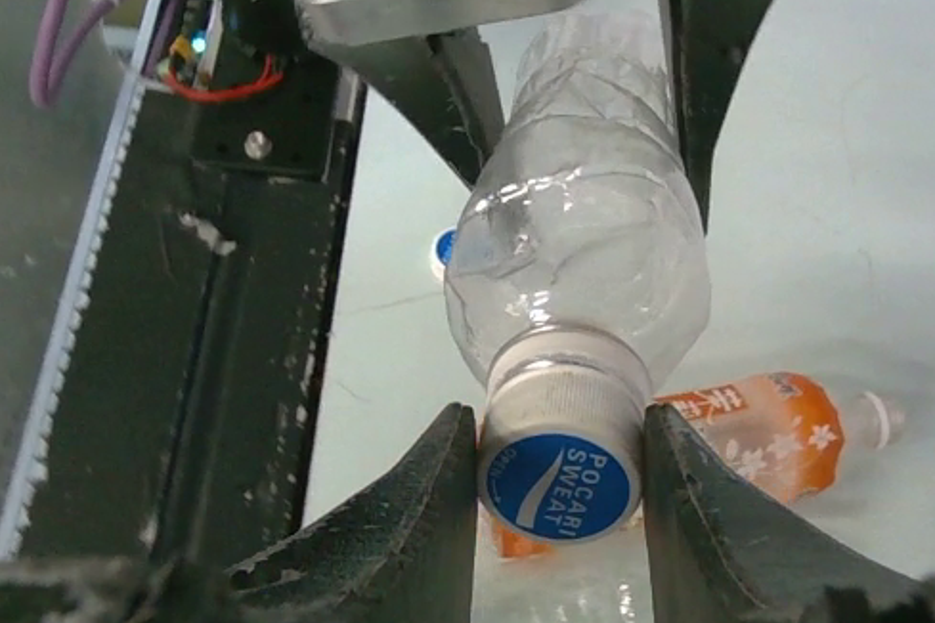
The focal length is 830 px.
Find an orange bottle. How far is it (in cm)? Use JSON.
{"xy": [769, 419], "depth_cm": 38.8}
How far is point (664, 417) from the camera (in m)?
0.132
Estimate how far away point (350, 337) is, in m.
0.436
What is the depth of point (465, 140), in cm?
20.7
